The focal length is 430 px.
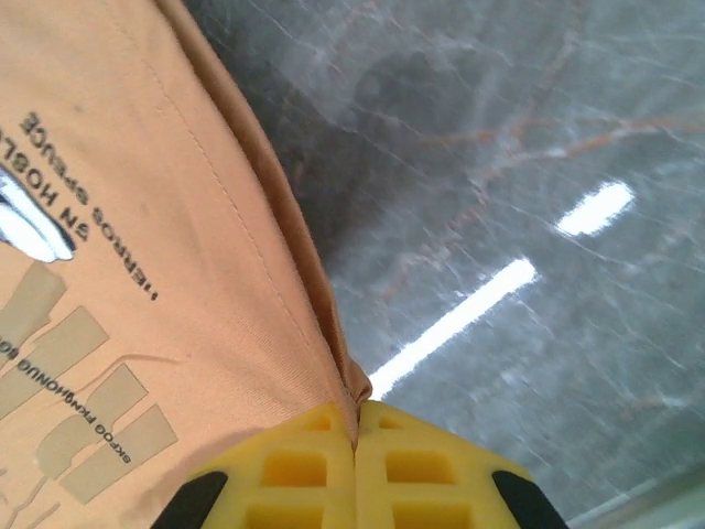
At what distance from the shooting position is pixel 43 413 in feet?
0.539

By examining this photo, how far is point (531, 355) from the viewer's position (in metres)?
0.152

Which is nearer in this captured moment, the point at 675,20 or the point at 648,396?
the point at 675,20

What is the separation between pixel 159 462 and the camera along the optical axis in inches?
6.48

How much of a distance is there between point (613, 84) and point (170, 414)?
180mm

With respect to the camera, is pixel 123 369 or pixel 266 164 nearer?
pixel 266 164

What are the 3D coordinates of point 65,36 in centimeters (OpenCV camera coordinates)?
(-8.7, -6.7, 12.7)

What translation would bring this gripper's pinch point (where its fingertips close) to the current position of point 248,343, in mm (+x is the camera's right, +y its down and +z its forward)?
(-36, -8, 49)

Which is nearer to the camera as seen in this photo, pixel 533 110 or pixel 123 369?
pixel 533 110

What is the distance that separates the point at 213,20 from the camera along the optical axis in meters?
0.129

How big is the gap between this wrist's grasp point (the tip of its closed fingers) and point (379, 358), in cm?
6.8

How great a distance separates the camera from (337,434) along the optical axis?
0.075 m

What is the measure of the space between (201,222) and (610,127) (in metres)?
0.126

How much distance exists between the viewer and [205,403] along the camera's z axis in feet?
0.505

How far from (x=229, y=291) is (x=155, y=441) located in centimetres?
7.2

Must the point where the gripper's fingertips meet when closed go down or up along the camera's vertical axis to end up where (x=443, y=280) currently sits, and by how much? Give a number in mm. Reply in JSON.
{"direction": "up", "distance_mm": 29}

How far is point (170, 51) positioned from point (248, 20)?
25 mm

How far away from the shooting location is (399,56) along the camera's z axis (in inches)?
4.91

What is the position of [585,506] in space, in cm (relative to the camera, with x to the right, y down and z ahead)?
(9.2, 9.9, 17.1)

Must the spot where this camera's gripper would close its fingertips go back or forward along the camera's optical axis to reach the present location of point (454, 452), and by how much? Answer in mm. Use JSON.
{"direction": "back", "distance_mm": 24}

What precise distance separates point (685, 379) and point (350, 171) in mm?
134

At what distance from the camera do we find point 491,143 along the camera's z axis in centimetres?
12.9

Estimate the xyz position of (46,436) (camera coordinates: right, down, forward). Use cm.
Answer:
(-12.2, 6.9, 16.7)

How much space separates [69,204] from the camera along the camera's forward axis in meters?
0.139
